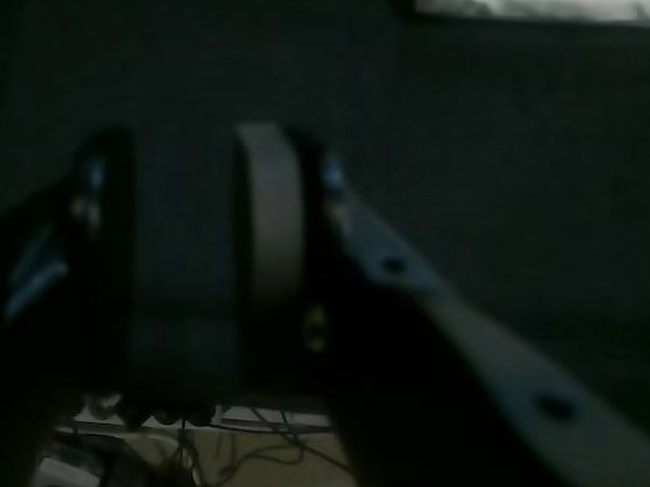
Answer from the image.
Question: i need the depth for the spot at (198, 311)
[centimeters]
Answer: 16.9 cm

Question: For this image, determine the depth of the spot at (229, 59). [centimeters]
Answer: 17.7 cm

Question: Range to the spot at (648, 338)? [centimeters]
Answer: 18.5 cm

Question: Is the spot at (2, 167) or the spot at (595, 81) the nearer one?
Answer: The spot at (2, 167)

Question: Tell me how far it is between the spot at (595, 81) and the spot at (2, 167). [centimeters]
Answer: 16.6 cm

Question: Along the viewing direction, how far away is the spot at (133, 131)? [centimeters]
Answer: 17.1 cm

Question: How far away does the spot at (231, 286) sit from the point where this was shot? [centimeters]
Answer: 17.1 cm

